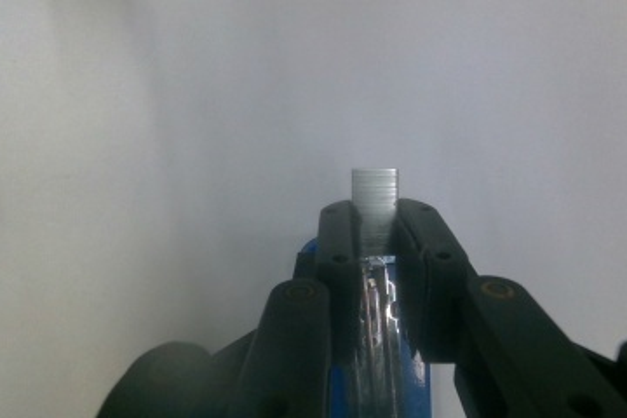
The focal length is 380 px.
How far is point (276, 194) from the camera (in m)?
0.182
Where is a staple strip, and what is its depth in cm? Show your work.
Pixel: (373, 199)
Edges: (375, 169), (375, 255)
Size in the image = 255 - 169 = 86 px
Real size ≈ 2.4 cm
Distance = focal length · real size / size in the image = 380 · 2.4 / 86 = 10.6 cm
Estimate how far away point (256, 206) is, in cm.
18.2
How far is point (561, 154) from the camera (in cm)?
18.4
